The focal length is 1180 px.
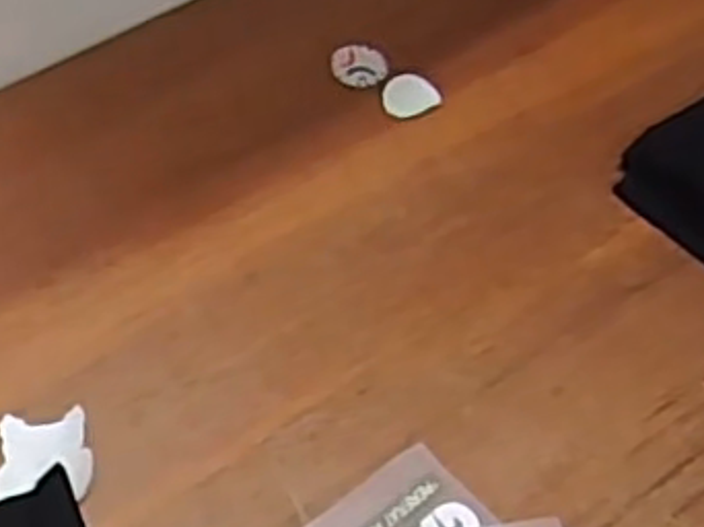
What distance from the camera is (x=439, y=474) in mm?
872

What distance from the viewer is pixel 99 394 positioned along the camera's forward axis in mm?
884

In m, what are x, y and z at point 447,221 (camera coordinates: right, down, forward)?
(0.082, -0.037, 1.022)

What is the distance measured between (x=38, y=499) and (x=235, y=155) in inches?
13.92

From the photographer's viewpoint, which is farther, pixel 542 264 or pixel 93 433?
pixel 542 264

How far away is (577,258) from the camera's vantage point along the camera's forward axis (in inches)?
40.29

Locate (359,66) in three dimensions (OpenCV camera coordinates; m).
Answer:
(0.006, -0.188, 1.126)

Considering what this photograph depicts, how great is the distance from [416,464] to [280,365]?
0.429 feet

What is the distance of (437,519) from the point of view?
85.1cm

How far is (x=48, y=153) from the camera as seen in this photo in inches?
39.49

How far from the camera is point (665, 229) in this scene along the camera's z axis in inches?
41.34

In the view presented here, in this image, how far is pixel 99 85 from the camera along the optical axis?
3.432ft

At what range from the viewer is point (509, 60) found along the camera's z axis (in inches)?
46.09

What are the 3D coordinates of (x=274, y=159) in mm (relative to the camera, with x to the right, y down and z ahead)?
(-68, -92, 1033)

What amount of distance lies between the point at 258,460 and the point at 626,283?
36.1cm

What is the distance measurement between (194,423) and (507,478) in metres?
0.236

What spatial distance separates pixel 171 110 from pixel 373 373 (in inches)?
11.98

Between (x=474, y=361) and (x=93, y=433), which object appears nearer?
(x=93, y=433)

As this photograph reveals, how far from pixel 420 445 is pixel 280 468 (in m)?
0.107

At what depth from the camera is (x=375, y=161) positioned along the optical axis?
3.451ft
